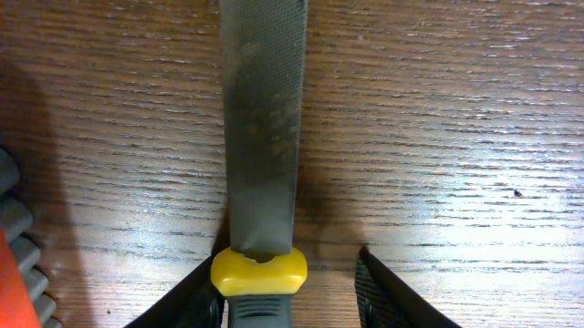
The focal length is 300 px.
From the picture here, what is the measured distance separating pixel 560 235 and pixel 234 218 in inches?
3.87

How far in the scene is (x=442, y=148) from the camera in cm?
7.7

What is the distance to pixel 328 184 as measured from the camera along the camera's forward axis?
0.270 feet

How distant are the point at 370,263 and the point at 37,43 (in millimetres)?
98

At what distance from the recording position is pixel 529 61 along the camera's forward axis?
66 mm

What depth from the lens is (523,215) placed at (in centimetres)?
8.7

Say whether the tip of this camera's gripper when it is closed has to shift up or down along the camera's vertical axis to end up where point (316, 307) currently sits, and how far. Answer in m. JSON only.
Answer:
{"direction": "down", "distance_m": 0.018}

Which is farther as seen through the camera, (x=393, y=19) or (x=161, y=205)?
(x=161, y=205)

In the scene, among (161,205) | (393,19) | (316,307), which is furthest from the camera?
(316,307)

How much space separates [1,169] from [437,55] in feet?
0.369

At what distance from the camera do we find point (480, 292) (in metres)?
0.102

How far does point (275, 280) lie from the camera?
7.6 centimetres

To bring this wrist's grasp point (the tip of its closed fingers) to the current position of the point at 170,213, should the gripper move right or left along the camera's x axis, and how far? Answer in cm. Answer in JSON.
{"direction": "left", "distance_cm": 3.6}

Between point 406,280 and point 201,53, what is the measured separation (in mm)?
93

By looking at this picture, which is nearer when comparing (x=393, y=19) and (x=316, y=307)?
(x=393, y=19)

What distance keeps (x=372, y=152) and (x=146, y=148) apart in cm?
6.0

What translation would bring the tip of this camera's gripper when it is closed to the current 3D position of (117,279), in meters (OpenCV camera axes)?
(-0.060, 0.006, 0.006)

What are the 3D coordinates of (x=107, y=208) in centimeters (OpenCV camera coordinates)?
(-5.5, 1.3, 8.7)

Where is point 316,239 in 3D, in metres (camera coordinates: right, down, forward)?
(0.007, 0.023, 0.092)

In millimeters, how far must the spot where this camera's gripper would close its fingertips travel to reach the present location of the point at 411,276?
41

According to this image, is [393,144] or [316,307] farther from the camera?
[316,307]

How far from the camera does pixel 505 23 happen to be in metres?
0.063

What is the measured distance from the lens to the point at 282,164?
69mm

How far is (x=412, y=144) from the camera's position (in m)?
0.077

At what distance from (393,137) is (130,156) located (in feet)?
0.228

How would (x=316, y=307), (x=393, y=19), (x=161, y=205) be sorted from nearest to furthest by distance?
(x=393, y=19)
(x=161, y=205)
(x=316, y=307)

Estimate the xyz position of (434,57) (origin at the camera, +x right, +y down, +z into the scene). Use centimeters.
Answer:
(3.2, -2.4, 6.6)
